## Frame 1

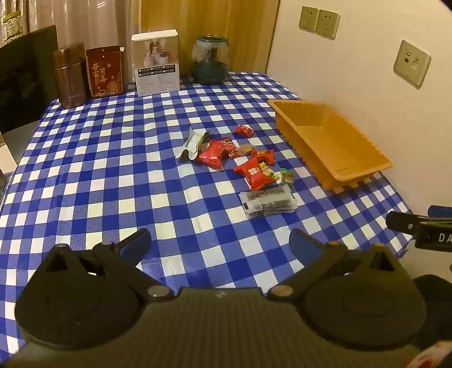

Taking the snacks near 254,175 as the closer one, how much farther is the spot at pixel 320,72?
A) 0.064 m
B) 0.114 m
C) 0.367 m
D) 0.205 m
D
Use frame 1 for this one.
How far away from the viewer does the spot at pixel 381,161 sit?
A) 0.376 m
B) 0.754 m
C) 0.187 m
A
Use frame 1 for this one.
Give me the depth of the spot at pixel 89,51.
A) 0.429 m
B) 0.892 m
A
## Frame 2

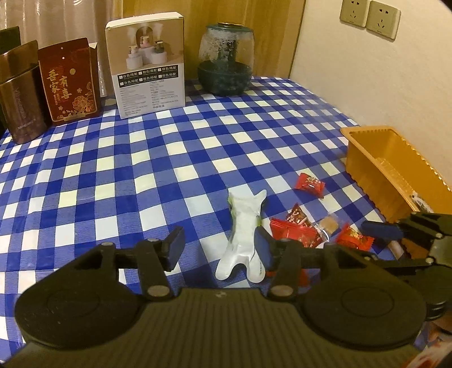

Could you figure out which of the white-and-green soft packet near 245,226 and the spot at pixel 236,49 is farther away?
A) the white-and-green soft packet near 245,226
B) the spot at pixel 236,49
B
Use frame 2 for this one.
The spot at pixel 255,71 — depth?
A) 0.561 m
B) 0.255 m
A
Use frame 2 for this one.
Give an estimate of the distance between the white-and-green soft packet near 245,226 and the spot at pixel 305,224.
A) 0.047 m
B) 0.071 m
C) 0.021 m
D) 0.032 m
B
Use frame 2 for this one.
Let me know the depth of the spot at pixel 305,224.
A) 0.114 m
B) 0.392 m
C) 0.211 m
C
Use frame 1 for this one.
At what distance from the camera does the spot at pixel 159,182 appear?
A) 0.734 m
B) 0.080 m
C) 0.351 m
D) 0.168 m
C
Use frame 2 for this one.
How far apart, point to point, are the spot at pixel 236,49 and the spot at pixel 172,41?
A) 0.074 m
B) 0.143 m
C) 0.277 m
B
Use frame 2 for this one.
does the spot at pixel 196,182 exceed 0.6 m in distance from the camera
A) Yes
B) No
B
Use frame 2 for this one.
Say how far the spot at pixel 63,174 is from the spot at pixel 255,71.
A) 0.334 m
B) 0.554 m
B
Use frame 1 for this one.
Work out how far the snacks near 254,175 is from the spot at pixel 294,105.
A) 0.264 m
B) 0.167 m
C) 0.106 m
A
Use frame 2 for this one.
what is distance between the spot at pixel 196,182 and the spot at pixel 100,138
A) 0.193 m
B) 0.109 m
A
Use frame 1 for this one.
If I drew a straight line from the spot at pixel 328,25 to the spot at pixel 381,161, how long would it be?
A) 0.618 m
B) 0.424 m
B
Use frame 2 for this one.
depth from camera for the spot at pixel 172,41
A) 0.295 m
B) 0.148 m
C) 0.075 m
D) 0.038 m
A
